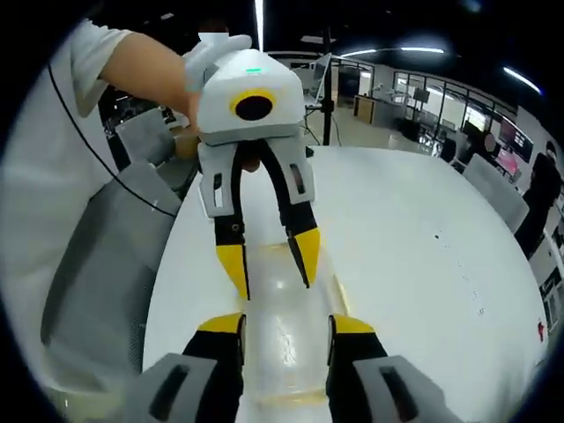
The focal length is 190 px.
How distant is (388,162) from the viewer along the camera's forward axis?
575 mm

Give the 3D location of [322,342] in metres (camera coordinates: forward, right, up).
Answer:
(0.204, 0.052, -0.154)

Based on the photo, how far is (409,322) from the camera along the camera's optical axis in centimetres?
20.4

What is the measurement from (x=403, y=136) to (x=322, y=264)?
4.78 m

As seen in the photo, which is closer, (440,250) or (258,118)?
(258,118)

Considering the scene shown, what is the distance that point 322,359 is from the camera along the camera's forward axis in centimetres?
18.7

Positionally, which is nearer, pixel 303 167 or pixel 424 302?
pixel 303 167

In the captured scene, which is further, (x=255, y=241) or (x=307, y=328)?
(x=255, y=241)

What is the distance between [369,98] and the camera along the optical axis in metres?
3.60

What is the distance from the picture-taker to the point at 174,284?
0.27m

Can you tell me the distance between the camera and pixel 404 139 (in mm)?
3225

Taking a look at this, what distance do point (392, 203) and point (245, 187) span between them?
14.74 inches

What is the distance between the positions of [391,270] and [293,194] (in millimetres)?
241

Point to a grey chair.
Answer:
(97, 264)

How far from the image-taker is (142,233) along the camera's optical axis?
30.7 centimetres

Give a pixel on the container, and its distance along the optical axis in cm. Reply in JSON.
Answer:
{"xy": [286, 300], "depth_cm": 25.1}

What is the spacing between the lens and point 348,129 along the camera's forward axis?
3293 millimetres

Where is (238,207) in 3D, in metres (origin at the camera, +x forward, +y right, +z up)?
(0.147, -0.037, 0.014)

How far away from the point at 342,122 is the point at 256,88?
4.44 m
